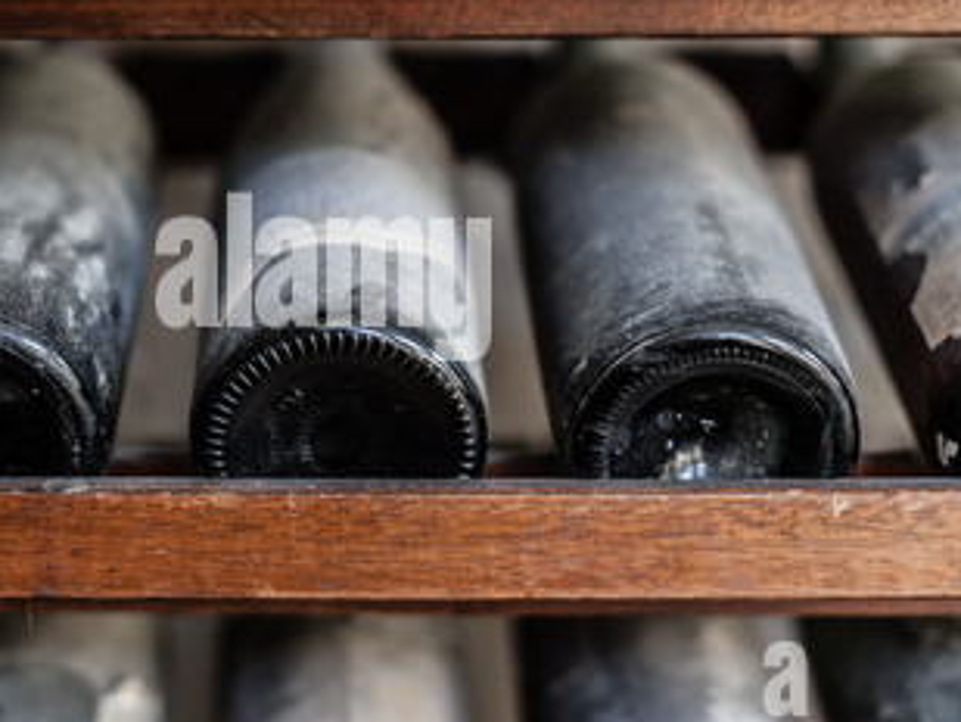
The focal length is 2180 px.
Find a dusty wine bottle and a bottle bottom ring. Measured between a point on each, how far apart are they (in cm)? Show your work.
Dusty wine bottle: pixel (343, 287), depth ~ 57.6 cm
Bottle bottom ring: pixel (340, 412), depth ~ 58.4 cm
Offset in the image plane ~ 3.3 cm
Depth offset = 58.4 - 57.6 = 0.8 cm
Distance = sqrt(offset in the image plane**2 + depth offset**2) = sqrt(3.3**2 + 0.8**2) = 3.4 cm
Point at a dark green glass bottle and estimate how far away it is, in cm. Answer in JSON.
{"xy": [673, 284], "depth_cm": 58.4}
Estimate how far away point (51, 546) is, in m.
0.56
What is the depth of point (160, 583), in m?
0.56
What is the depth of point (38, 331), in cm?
57.8
